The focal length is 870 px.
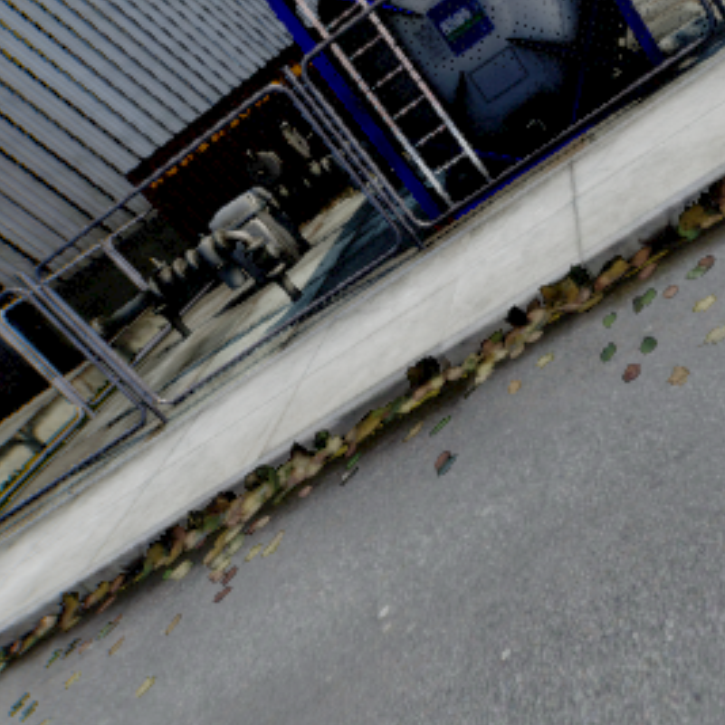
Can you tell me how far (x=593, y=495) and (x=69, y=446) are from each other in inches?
485

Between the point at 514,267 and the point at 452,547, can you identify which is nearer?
the point at 452,547

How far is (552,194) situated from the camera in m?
7.50

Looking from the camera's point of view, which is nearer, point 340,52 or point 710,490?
point 710,490

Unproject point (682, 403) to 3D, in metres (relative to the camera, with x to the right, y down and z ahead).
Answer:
(1.46, 0.18, 3.73)

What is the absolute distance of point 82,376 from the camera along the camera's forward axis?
1863 centimetres

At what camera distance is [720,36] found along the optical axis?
813cm

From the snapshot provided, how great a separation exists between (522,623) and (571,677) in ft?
1.46

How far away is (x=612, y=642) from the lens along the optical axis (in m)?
2.87

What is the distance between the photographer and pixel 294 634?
181 inches

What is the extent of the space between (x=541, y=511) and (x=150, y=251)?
21706mm

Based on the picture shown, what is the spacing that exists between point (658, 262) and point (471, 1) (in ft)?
14.4

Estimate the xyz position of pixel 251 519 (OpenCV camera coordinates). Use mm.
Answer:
(-726, 1128, 6549)

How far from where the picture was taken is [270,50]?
140ft

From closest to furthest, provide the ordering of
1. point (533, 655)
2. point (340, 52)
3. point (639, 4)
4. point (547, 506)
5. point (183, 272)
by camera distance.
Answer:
1. point (533, 655)
2. point (547, 506)
3. point (340, 52)
4. point (183, 272)
5. point (639, 4)

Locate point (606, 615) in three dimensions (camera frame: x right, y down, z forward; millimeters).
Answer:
(883, 902, 2994)

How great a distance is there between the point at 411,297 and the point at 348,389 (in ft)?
4.72

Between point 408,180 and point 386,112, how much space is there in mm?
726

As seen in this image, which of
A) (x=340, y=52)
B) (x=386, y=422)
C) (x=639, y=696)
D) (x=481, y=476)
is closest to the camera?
(x=639, y=696)

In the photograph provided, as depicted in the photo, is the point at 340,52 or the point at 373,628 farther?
the point at 340,52

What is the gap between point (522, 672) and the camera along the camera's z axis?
3085mm

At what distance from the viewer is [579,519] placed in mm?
3586

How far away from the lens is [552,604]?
3.27 m
